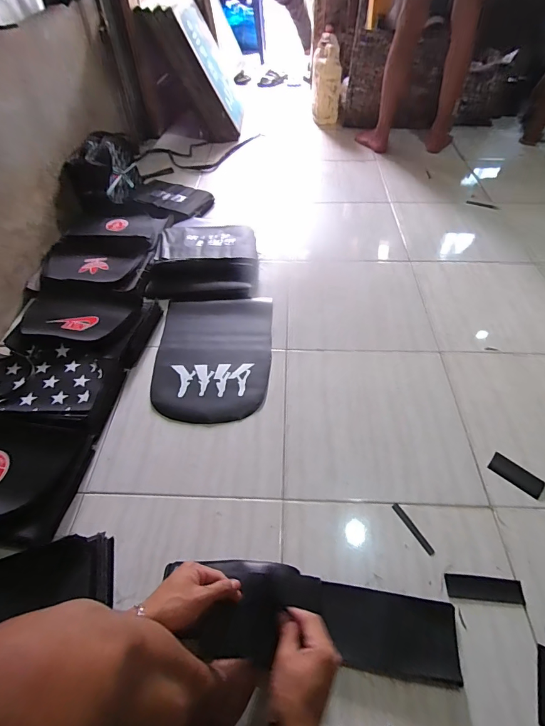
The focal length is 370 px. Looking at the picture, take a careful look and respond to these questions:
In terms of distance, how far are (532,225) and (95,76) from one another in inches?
71.07

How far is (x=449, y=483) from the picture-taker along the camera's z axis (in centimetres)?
73.7

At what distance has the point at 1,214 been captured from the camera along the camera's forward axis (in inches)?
40.64

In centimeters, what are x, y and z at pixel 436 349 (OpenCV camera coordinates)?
(43.5, -3.6, 97.8)

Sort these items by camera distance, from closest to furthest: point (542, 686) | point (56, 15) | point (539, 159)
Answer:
1. point (542, 686)
2. point (56, 15)
3. point (539, 159)

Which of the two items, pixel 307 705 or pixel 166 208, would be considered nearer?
pixel 307 705

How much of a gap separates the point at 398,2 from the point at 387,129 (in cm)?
48.7

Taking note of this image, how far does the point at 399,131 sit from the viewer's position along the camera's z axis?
6.210 feet

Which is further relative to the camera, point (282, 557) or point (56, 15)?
point (56, 15)

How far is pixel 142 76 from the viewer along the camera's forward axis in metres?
1.77

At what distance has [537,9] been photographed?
65.16 inches

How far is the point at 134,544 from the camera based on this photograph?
0.69 meters

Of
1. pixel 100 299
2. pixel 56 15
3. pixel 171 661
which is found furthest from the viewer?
pixel 56 15

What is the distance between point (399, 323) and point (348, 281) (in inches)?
8.35

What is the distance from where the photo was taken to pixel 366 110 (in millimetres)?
1888

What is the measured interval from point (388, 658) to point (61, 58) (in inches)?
74.10

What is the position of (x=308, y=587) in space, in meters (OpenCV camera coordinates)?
(0.056, 0.350, 0.577)

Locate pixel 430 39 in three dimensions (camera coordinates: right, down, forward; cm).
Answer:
(67.9, -138.8, 158.8)

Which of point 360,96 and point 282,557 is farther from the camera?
point 360,96

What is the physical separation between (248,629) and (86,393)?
0.59 m

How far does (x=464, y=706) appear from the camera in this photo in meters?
0.53

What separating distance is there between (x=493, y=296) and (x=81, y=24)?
1736mm

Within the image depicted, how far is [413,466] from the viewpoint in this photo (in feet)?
2.51
